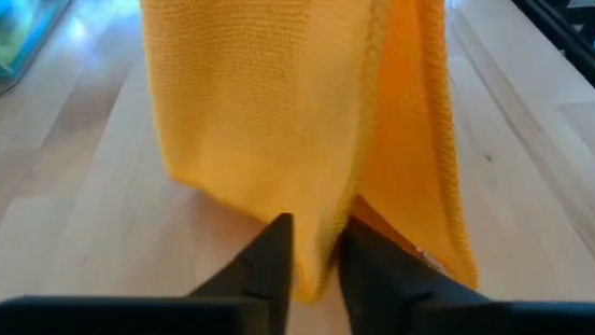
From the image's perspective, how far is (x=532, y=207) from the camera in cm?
23.0

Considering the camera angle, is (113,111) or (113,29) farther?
(113,29)

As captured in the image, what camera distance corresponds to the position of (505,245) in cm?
21.3

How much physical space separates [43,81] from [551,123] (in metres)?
0.450

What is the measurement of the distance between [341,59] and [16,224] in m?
0.254

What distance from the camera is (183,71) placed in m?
0.150

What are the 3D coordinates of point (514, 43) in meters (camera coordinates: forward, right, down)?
(0.354, 0.217, -0.124)

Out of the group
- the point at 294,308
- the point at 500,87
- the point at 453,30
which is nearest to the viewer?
the point at 294,308

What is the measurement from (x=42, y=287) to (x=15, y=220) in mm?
61

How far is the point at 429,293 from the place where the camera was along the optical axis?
0.200ft

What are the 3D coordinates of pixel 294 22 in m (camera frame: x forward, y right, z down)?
(0.104, -0.001, -0.043)

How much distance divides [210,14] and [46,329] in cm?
11.9

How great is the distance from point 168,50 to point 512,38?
14.07 inches

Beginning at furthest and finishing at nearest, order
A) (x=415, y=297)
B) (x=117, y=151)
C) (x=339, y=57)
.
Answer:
(x=117, y=151)
(x=339, y=57)
(x=415, y=297)

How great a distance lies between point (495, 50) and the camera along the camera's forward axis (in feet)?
1.137

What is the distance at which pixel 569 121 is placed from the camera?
0.281 m

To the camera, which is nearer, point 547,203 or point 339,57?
point 339,57

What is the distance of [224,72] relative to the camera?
14.2 centimetres

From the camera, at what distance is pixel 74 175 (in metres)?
0.252

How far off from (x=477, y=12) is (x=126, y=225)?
417mm

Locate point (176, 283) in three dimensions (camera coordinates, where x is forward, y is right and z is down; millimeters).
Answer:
(199, -70, 68)

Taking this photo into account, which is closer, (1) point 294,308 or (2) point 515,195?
(1) point 294,308

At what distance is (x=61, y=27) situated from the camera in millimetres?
389
